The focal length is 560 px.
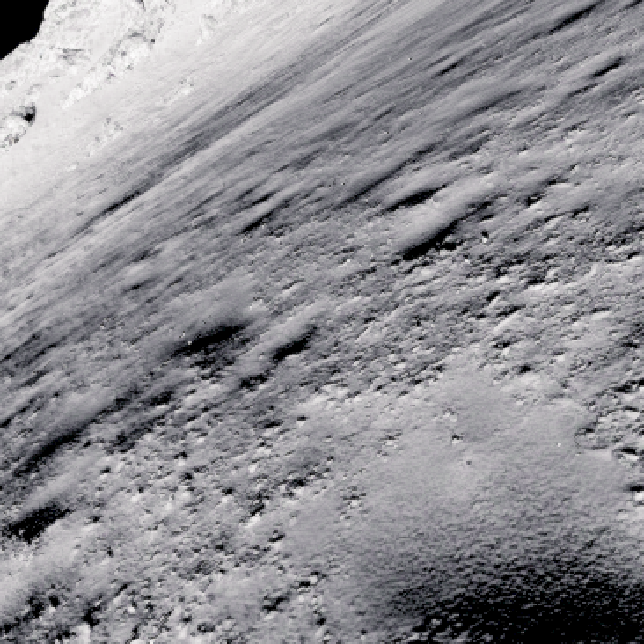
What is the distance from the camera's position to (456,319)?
3.45m

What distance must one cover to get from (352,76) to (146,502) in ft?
43.0

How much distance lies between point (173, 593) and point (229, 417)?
131cm

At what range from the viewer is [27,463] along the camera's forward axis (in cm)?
560

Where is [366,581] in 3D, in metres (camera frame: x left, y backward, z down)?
(-0.20, -2.34, 1.09)

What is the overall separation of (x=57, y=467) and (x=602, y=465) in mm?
4489

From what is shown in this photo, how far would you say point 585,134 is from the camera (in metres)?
4.44

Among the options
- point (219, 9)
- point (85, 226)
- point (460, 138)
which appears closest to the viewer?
point (460, 138)

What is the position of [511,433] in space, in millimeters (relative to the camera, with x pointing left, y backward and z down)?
(-877, -2501, 515)

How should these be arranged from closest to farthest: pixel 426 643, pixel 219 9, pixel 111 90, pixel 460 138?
pixel 426 643 → pixel 460 138 → pixel 219 9 → pixel 111 90

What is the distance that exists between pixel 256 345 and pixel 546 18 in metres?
7.00

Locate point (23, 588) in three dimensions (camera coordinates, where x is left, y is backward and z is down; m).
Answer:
(1.88, -3.84, 1.71)

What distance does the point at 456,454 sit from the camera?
2593 millimetres

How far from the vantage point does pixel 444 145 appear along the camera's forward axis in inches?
240

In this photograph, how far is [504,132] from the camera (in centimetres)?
543

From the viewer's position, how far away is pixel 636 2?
635 centimetres

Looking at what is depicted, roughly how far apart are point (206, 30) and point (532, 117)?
52.5 m

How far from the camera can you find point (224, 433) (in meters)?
3.94

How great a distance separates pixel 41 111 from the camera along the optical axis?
62.3 m

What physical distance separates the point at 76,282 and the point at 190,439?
408 inches

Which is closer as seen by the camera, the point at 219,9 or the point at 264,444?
the point at 264,444

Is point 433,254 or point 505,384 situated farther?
point 433,254

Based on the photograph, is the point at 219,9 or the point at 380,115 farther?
the point at 219,9
